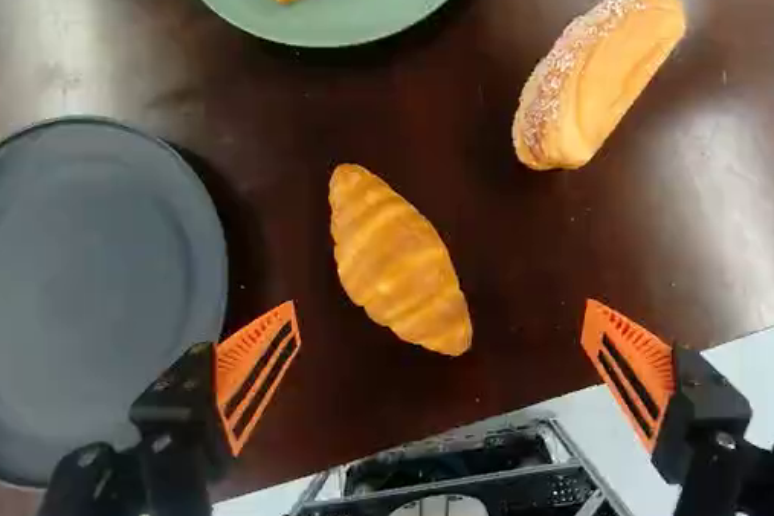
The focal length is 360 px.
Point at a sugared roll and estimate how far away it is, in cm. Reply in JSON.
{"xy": [599, 83], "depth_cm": 21.3}
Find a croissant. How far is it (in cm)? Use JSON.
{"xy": [400, 261], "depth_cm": 21.1}
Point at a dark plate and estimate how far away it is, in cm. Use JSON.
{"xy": [74, 284], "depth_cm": 25.6}
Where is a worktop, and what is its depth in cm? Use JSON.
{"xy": [525, 246], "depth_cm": 25.5}
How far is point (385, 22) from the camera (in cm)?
27.0
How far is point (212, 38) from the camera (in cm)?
28.4
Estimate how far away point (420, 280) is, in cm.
21.3
